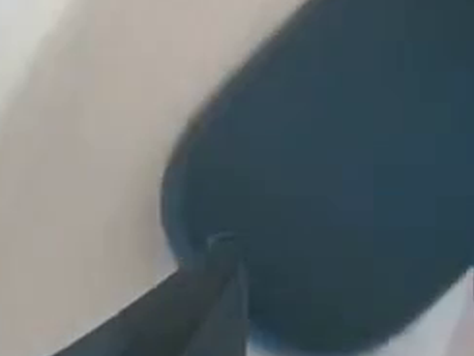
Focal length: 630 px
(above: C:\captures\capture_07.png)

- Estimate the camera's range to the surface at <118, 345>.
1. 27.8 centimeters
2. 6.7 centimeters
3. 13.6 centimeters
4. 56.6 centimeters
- 2
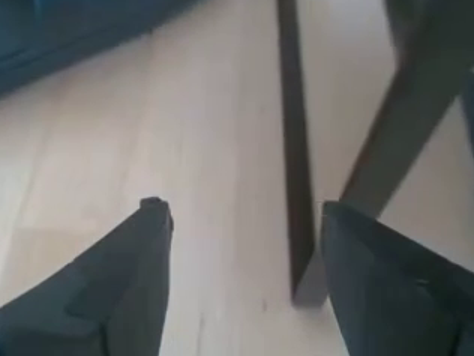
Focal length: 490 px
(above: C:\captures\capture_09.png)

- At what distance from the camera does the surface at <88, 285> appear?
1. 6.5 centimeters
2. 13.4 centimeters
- 1
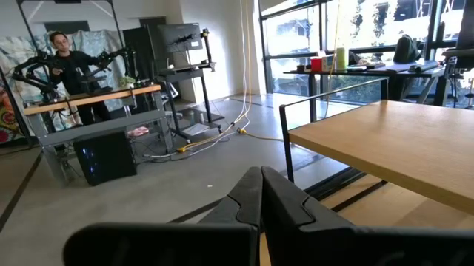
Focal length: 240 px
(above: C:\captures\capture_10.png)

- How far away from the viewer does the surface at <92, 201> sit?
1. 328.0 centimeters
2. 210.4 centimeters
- 2
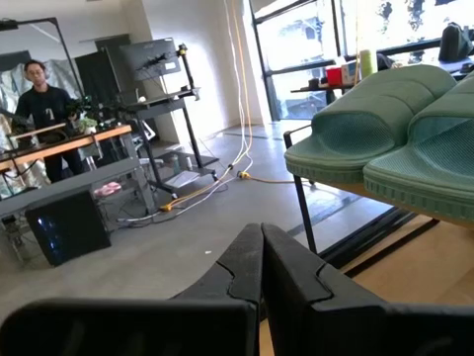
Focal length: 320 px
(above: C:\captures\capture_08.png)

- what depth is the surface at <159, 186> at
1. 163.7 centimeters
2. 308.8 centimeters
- 2
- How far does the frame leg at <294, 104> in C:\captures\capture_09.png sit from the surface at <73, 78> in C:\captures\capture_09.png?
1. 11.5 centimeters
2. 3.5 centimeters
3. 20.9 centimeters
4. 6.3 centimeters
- 1
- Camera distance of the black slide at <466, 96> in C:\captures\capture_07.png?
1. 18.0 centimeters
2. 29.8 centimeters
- 1
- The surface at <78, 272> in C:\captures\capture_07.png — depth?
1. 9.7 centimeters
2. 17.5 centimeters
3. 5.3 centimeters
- 2
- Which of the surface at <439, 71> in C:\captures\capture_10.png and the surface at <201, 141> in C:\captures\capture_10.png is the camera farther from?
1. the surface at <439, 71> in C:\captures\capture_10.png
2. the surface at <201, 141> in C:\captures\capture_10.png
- 2
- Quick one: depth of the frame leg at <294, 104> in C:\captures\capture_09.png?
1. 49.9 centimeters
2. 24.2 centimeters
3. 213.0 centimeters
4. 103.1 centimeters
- 2
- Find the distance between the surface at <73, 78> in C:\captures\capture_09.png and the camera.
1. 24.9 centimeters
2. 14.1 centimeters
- 1
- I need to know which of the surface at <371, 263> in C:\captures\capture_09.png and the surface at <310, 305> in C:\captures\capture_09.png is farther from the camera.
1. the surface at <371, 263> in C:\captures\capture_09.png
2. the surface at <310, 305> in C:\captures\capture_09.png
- 2
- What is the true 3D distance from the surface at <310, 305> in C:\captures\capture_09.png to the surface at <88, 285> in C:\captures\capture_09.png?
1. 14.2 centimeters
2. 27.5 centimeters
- 1
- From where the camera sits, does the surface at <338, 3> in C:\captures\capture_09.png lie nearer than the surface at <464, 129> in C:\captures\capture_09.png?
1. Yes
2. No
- 2
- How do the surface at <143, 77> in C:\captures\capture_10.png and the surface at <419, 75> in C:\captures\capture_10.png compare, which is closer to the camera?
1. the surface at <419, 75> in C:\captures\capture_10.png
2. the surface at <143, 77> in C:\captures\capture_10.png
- 1
